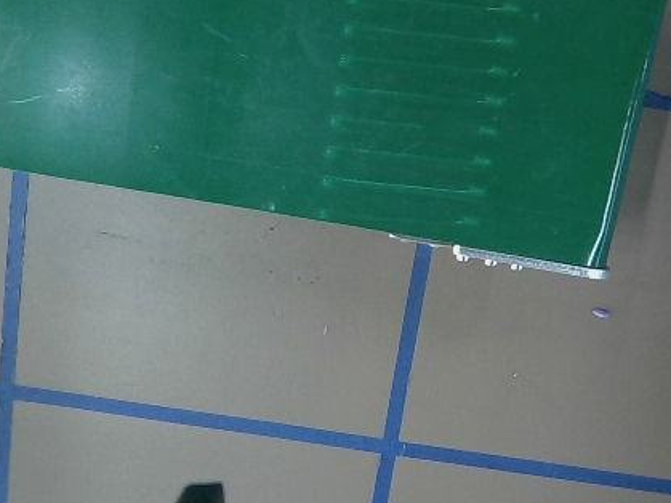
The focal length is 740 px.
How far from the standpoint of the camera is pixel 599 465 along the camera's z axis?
469 mm

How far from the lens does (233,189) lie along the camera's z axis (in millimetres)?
371

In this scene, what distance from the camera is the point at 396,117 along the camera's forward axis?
35.9 centimetres

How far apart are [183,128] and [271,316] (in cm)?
14.3

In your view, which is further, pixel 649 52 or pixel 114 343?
pixel 114 343

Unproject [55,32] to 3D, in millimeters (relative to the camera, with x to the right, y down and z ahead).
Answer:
(-135, -106, 366)

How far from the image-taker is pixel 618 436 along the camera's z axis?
46.4 cm

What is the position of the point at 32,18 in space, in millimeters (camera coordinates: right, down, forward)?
(-146, -113, 365)

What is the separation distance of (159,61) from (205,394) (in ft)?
0.71

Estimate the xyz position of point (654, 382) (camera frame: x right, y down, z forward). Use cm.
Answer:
(19.9, 8.2, 45.4)

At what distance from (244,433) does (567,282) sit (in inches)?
8.85

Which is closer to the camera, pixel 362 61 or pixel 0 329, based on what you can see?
pixel 362 61

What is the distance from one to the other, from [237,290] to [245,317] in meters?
0.02

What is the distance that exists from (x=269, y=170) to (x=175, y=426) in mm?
204

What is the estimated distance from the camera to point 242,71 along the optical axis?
361mm

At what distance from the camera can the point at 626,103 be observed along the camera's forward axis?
34.9cm

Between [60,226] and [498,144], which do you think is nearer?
[498,144]

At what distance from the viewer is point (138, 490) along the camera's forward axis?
49.9 centimetres

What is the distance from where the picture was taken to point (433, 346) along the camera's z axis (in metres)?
0.46

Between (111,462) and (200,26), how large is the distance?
29.1 centimetres

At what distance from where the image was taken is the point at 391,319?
1.504 ft
